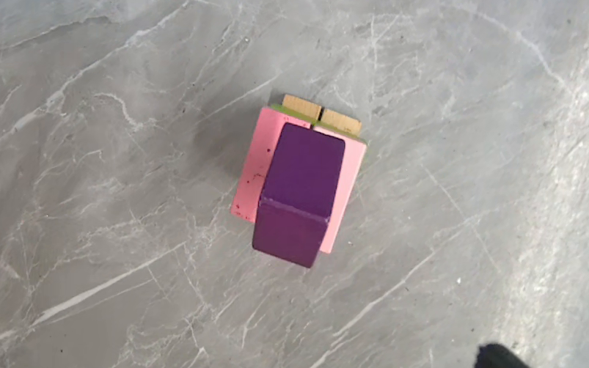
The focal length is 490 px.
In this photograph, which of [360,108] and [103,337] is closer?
[360,108]

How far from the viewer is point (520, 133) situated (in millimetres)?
326

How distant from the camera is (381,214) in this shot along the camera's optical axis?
339 mm

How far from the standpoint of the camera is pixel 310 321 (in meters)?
0.35

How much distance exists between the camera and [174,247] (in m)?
0.35

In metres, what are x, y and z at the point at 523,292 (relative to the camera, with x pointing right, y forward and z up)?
(0.139, 0.342, -0.059)

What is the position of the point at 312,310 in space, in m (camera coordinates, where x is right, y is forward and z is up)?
(0.009, 0.353, -0.076)

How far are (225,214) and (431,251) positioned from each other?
5.36 inches

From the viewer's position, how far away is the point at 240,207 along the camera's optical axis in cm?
28.3

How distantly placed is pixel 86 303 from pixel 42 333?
0.138 feet

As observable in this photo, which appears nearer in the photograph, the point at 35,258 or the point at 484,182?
the point at 484,182

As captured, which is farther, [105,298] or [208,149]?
[105,298]

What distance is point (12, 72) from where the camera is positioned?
0.34 m

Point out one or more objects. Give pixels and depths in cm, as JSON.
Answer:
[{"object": "purple peaked block", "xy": [298, 188], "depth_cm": 20.9}]

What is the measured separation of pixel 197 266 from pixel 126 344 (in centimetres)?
7.7

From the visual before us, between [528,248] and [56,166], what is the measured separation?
32.1 cm

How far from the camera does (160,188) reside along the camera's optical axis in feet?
1.13

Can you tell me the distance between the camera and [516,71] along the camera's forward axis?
1.047 ft
